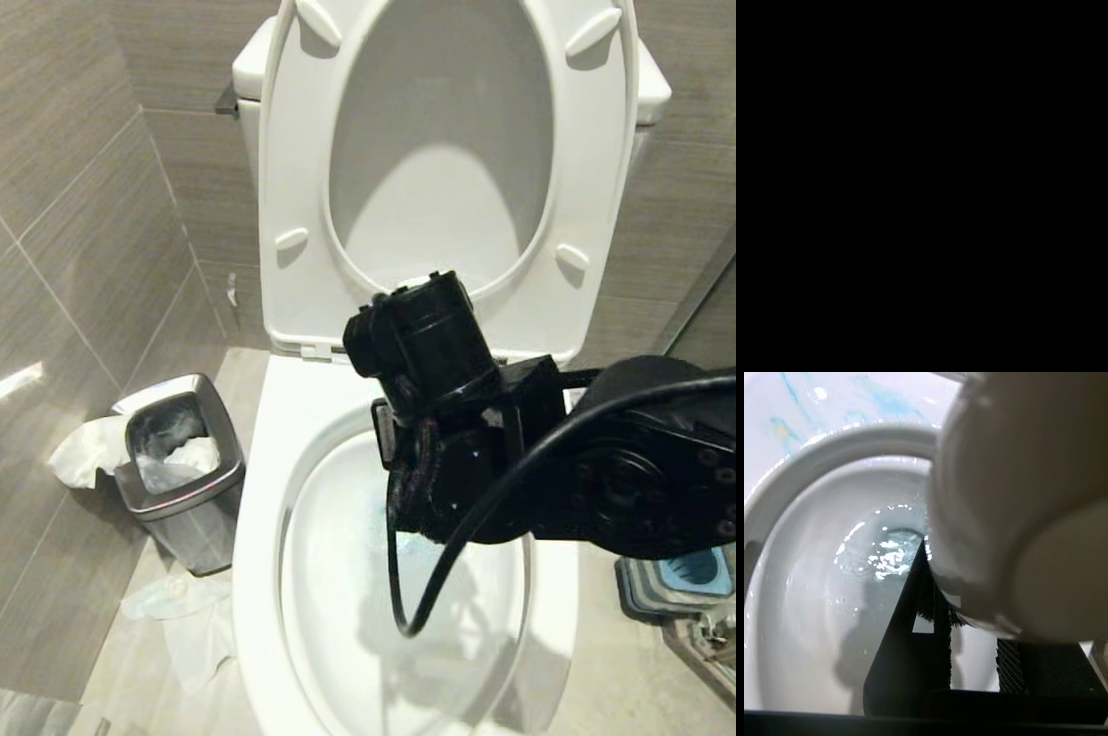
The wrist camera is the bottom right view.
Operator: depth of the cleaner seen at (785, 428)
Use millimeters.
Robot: Approximately 280 mm
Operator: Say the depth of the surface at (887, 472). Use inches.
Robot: Approximately 14.4 in
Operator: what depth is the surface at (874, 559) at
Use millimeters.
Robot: Approximately 464 mm
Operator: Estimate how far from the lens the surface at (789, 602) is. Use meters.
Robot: Approximately 0.380 m
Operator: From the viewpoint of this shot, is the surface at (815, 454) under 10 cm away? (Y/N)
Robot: N
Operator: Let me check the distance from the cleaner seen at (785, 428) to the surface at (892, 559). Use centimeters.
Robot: Approximately 24.2 cm
